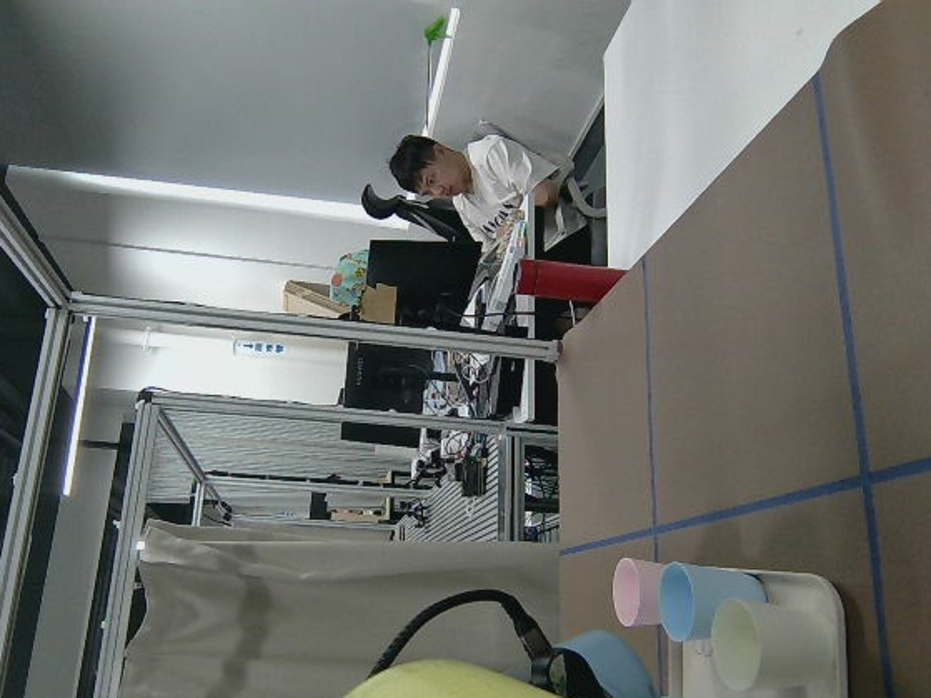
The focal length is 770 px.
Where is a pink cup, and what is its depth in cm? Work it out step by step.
Location: (637, 578)
Edges: (634, 624), (640, 560)
Apparent size = √((640 - 634)² + (624 - 560)²) = 64 px
Real size ≈ 7.1 cm
Depth = focal length × real size / apparent size = 770 × 7.1 / 64 = 85.4 cm
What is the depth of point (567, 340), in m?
1.461
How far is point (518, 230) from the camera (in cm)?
227.9
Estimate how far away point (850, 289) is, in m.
0.674
